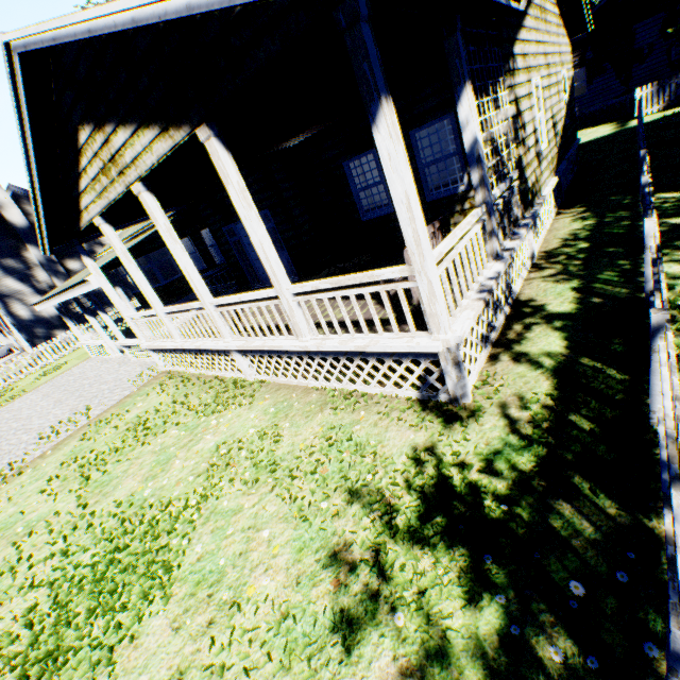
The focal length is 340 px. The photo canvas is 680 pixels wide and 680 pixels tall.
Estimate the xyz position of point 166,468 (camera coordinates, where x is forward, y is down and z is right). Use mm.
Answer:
(6133, 2309, -3133)

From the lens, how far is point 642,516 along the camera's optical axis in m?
2.82

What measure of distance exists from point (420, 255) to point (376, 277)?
0.72 meters

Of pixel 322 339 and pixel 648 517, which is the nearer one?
pixel 648 517

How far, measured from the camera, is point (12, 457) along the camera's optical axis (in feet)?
31.3

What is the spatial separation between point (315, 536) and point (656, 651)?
2.82m

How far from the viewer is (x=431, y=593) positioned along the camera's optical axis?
291cm

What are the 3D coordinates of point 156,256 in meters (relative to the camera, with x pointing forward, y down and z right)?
(20.50, -5.03, -11.05)

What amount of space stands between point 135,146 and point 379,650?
7273 mm

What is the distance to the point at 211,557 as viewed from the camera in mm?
4074

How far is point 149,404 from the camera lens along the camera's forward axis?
30.0 feet

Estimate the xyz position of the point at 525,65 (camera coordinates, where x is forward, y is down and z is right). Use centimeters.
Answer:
(732, -591, 399)

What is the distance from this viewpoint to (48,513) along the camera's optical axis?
628cm

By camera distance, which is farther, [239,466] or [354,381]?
[354,381]

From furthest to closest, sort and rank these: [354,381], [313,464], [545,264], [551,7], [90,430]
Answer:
[551,7], [90,430], [545,264], [354,381], [313,464]

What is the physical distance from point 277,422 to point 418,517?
3.20 metres

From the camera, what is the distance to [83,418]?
10.2 meters

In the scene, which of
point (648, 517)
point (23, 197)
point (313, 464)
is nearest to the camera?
point (648, 517)

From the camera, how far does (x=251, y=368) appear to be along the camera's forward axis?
7.83 metres

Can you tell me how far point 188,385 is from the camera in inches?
365

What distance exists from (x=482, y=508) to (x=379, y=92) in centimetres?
405

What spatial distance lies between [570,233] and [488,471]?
7.57 metres

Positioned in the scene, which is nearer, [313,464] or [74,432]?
[313,464]
